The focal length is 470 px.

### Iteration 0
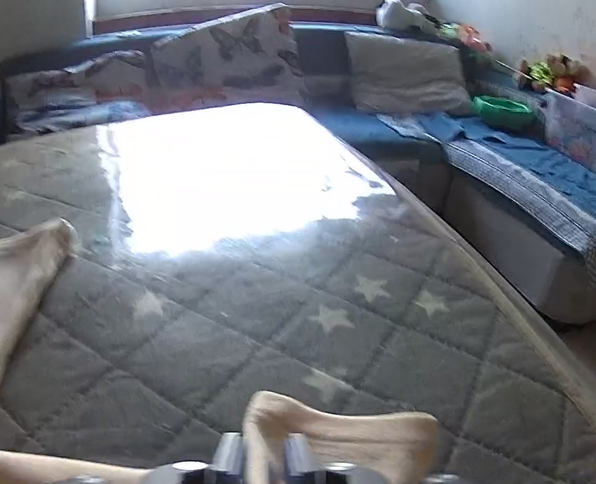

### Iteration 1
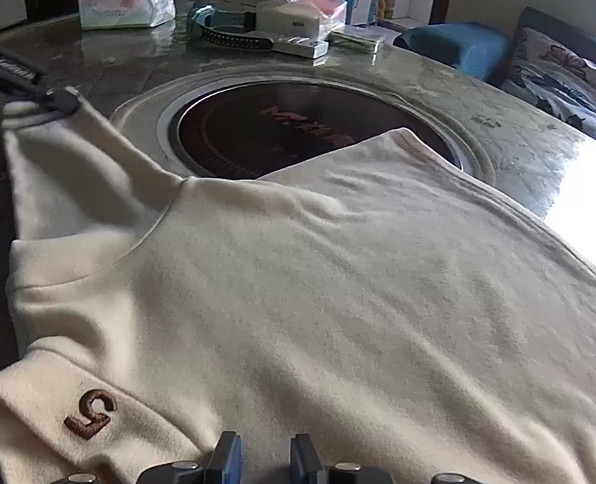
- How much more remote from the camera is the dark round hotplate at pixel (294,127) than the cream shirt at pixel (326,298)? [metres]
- 0.16 m.
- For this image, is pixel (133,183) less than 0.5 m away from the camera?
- Yes.
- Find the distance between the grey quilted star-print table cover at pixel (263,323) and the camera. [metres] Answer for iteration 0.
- 0.25 m.
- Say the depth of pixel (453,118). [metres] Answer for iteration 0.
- 1.96 m.
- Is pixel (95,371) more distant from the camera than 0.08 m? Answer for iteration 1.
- Yes.
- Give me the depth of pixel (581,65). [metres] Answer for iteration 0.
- 1.80 m.
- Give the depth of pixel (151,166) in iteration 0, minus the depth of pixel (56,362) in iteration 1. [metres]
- 0.29 m.
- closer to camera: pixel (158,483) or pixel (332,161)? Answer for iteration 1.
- Pixel (158,483).
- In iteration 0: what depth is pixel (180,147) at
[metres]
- 0.50 m.
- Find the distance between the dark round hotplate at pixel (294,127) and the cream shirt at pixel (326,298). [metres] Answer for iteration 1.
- 0.20 m.
